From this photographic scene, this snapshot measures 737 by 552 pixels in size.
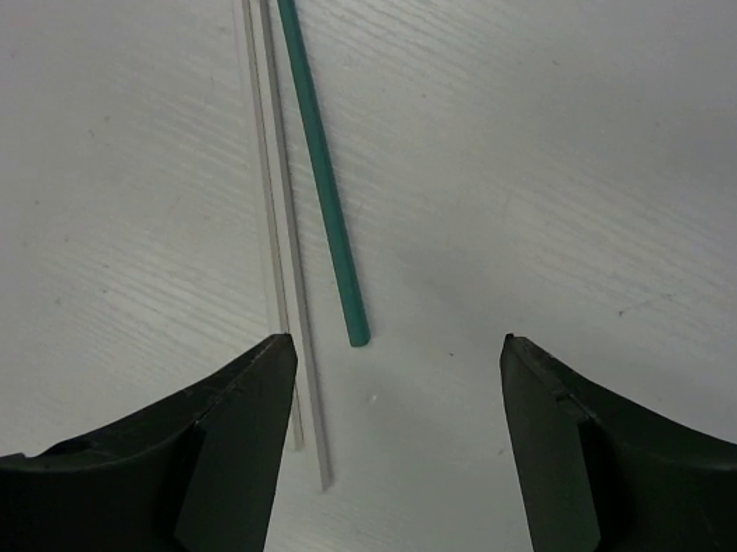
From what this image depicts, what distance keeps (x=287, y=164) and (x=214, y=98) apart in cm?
3.5

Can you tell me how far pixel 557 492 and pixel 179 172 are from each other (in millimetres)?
169

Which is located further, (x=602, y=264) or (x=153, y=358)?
(x=153, y=358)

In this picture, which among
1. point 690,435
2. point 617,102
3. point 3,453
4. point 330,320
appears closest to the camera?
point 690,435

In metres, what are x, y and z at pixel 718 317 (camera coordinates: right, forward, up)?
(0.125, 0.190, -0.015)

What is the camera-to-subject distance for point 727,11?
172 mm

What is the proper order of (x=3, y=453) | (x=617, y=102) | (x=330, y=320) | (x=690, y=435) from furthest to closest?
1. (x=3, y=453)
2. (x=330, y=320)
3. (x=617, y=102)
4. (x=690, y=435)

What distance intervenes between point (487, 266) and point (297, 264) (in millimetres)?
70

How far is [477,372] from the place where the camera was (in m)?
0.204

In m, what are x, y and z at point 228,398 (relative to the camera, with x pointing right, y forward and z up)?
(-0.024, 0.098, -0.021)

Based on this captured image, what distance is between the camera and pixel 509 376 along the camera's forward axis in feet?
0.440

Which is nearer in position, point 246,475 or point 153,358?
point 246,475

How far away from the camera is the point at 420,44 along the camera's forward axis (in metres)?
0.187

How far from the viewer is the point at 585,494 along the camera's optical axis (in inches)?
3.10

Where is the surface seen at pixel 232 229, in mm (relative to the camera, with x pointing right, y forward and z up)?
(-50, 207, 17)

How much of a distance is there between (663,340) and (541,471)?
116 millimetres

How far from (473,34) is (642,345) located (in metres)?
0.126

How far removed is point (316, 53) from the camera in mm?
192

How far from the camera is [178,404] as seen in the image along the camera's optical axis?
96 millimetres

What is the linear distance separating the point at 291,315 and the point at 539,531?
12.4 centimetres

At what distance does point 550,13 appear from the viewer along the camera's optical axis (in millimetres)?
180

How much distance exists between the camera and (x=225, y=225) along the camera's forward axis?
0.679 feet

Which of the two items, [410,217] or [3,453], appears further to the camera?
[3,453]
